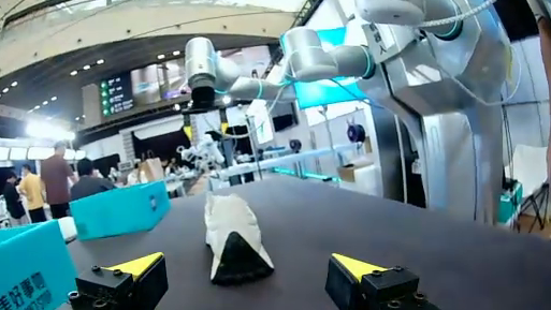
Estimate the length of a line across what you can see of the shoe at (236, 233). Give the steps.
Actual size: about 12.6 cm
Endpoints: (232, 193), (243, 282)
Size in the image = sqrt((243 - 232)^2 + (282 - 193)^2) = 90 px
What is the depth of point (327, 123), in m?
1.77
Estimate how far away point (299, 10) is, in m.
5.12
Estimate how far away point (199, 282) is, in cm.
31.1
